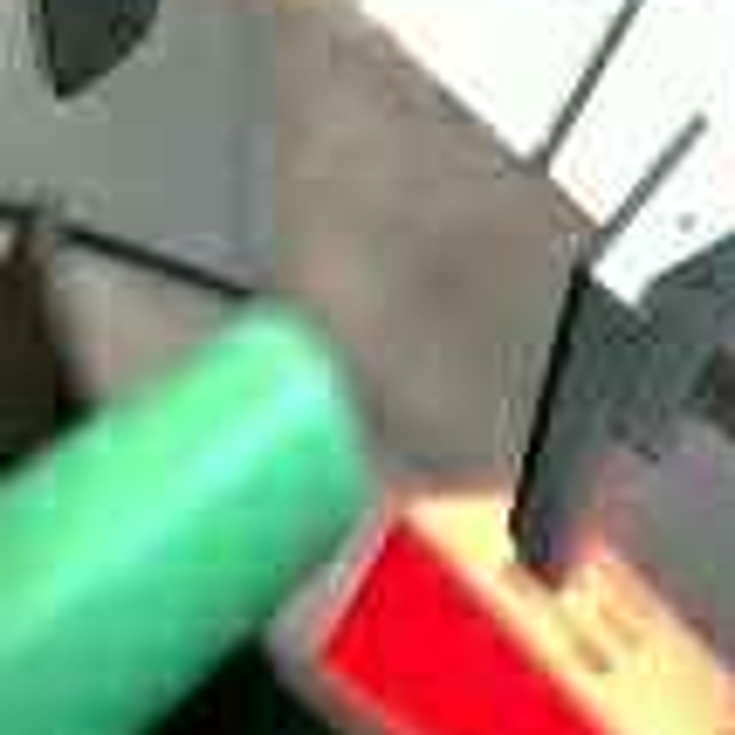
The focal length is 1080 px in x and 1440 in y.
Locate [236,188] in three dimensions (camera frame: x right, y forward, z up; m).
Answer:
(-0.079, 0.643, 0.080)

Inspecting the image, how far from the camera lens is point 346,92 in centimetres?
65.2

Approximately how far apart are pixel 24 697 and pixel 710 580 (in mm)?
491

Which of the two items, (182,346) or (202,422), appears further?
(182,346)

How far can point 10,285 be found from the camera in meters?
0.191

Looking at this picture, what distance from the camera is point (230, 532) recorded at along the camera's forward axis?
0.144 meters

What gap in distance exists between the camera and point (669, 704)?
376 millimetres

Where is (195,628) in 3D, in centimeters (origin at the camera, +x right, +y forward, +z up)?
(-2.3, 14.0, -2.6)

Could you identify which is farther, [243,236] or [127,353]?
[243,236]

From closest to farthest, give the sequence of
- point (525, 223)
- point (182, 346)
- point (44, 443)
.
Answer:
point (44, 443) → point (182, 346) → point (525, 223)

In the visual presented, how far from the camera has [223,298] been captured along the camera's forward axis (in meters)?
0.600

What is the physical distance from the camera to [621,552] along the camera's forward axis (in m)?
0.572

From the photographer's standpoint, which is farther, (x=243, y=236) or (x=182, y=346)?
(x=243, y=236)

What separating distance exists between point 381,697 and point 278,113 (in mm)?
390

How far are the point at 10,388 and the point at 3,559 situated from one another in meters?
0.066

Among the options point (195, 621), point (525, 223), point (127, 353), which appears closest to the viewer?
point (195, 621)

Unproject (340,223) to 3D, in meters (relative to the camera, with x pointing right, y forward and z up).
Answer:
(-0.017, 0.640, 0.063)

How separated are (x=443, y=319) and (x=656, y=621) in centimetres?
19.4

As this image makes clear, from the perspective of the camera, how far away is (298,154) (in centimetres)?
65.4

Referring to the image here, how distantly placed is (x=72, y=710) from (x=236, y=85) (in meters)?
0.559

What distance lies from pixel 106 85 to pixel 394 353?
0.653 feet

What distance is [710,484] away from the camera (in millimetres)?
570

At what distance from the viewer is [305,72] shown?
0.661 m
